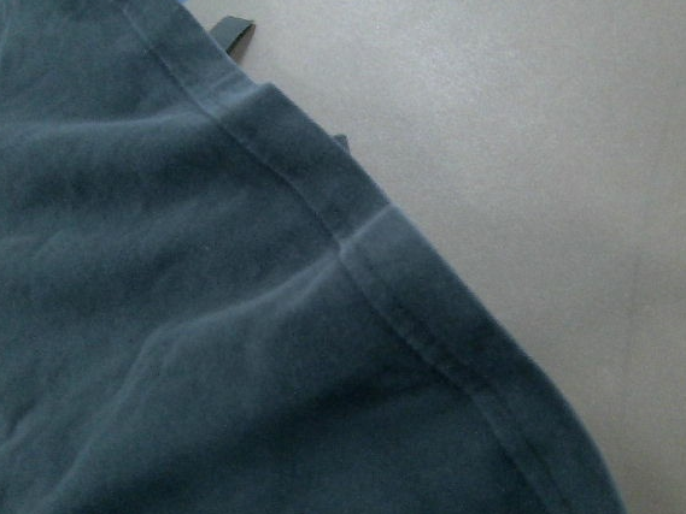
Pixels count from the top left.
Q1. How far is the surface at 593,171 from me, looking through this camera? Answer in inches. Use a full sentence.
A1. From the lens, the surface at 593,171 is about 7.0 inches away.

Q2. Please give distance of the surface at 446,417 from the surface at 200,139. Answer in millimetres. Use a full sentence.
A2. The actual distance between the surface at 446,417 and the surface at 200,139 is close to 125 millimetres.

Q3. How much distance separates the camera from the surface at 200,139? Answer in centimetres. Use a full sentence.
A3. In this image, the depth of the surface at 200,139 is roughly 19.7 centimetres.

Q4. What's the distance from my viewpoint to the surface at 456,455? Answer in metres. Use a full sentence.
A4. The range from the camera to the surface at 456,455 is 0.150 metres.

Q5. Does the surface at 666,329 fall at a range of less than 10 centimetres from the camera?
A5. No.

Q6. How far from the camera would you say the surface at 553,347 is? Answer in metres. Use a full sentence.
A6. Seen from the camera, the surface at 553,347 lies at a depth of 0.167 metres.

